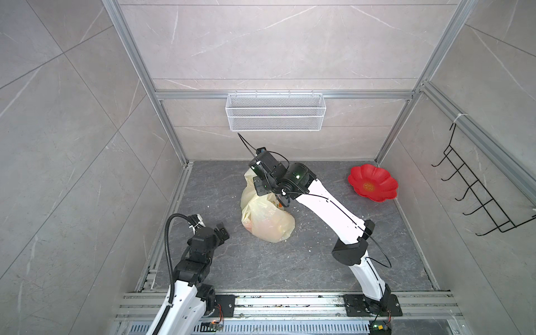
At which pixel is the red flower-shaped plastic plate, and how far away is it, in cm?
(375, 183), 112.3 cm
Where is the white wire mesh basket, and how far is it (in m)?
(306, 114), 0.898 m
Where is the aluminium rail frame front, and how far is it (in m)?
(429, 313), 0.743 m
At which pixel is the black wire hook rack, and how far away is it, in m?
(488, 208), 0.652 m
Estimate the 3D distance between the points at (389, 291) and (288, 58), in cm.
92.2
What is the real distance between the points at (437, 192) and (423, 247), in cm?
26.8
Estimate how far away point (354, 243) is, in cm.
50.2
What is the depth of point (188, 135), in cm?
112.0
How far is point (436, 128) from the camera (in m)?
0.85
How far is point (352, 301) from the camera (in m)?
0.76
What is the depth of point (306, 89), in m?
0.93
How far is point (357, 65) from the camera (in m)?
0.85
